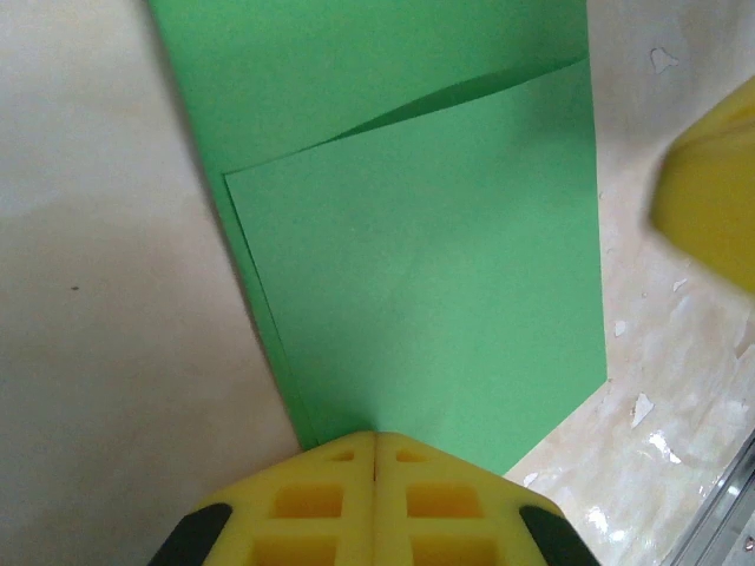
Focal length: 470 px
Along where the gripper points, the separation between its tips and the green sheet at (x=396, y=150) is 17 millimeters.
